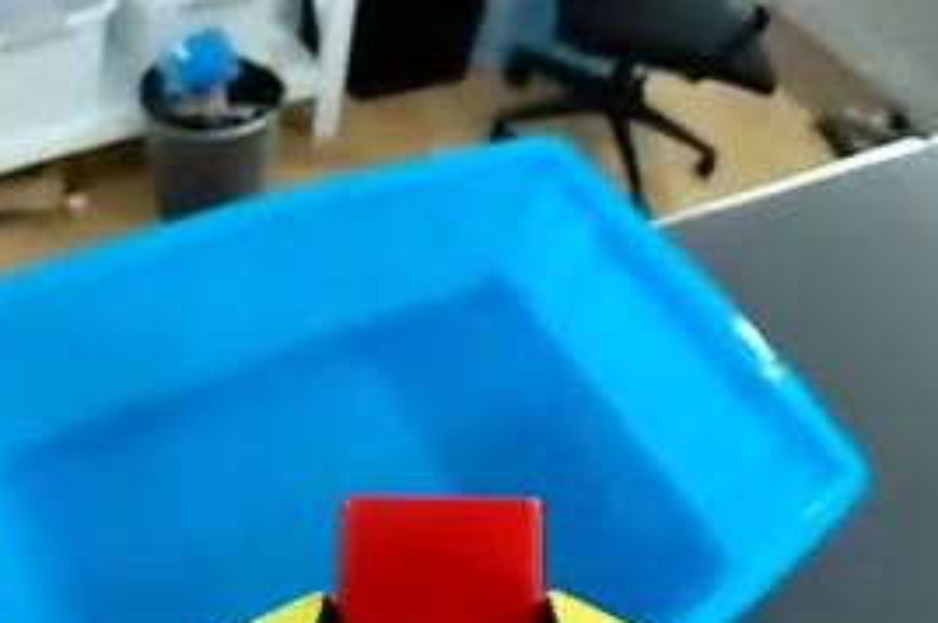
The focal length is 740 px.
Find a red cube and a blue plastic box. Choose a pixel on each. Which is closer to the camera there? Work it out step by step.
Red cube: at (442, 589), depth ~ 11.0 cm
Blue plastic box: at (131, 617), depth ~ 19.4 cm
Depths: 11.0 < 19.4
Answer: red cube
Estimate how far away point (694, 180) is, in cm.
172.9
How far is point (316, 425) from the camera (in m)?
0.25
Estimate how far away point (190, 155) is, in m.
1.12
